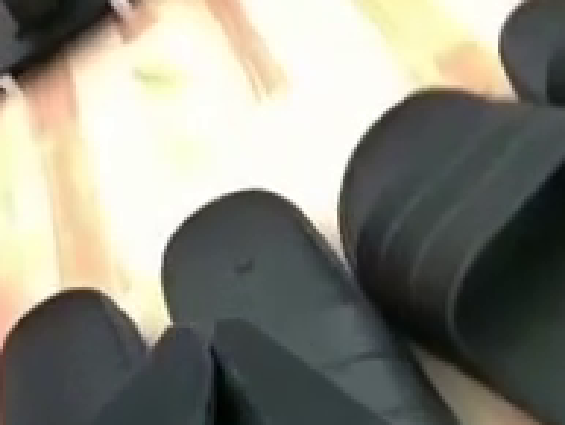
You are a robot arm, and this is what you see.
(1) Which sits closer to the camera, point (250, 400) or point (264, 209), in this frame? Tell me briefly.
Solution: Point (250, 400) is closest.
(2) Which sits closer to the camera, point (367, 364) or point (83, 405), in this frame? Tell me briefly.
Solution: Point (367, 364) is closest.
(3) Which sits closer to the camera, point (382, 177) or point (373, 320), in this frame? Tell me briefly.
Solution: Point (373, 320) is closest.
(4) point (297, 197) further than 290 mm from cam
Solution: Yes.
